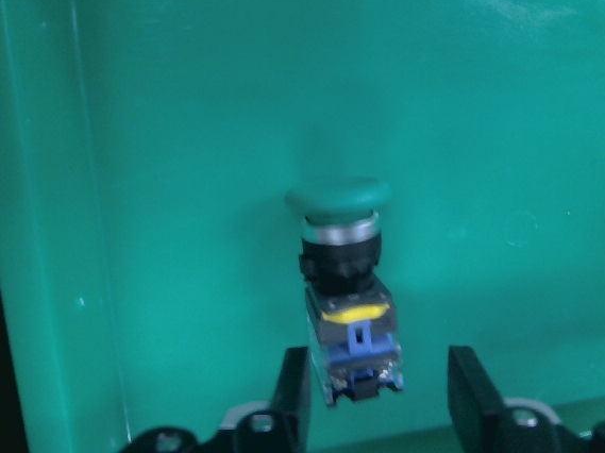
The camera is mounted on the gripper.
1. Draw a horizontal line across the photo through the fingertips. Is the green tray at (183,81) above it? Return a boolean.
True.
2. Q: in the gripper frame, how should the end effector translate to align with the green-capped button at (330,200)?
Move 0.017 m left and 0.056 m up to align with the green-capped button at (330,200).
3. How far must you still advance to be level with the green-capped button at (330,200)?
0.028 m more.
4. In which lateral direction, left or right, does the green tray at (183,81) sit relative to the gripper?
I'm going with left.
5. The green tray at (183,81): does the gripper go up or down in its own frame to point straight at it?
In the gripper's own frame, pointing straight at the green tray at (183,81) requires the gripper to move up.
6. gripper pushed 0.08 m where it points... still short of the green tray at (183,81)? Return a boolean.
False
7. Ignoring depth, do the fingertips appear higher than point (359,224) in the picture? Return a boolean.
False.
